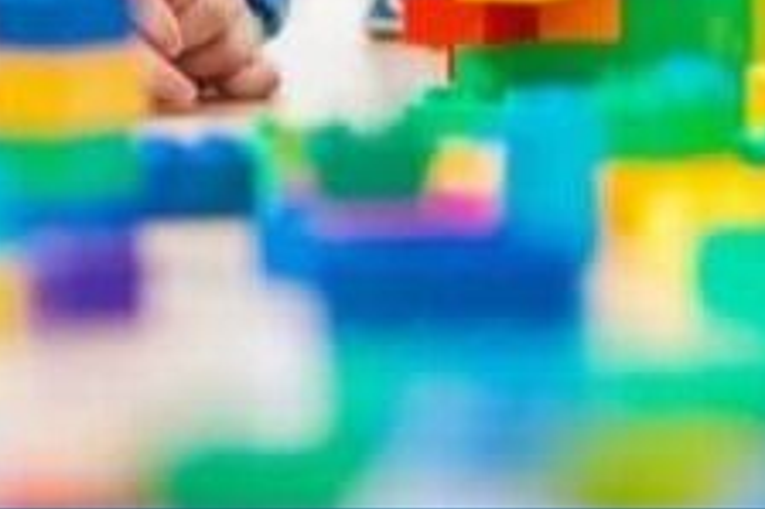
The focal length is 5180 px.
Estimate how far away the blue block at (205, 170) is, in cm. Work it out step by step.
Opposite edges: (140, 175), (256, 175)
Real span ≈ 2.7 cm
Span in the image = 256 - 140 = 116 px
Depth = focal length × real span / span in the image = 5180 × 2.7 / 116 = 120.6 cm
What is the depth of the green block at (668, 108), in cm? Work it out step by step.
Opposite edges: (595, 108), (740, 108)
Real span ≈ 3.5 cm
Span in the image = 740 - 595 = 145 px
Depth = focal length × real span / span in the image = 5180 × 3.5 / 145 = 125.0 cm
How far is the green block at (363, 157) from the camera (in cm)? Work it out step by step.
Opposite edges: (305, 157), (432, 157)
Real span ≈ 2.8 cm
Span in the image = 432 - 305 = 127 px
Depth = focal length × real span / span in the image = 5180 × 2.8 / 127 = 114.2 cm
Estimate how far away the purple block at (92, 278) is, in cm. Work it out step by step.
Opposite edges: (30, 278), (142, 278)
Real span ≈ 2.4 cm
Span in the image = 142 - 30 = 112 px
Depth = focal length × real span / span in the image = 5180 × 2.4 / 112 = 111.0 cm
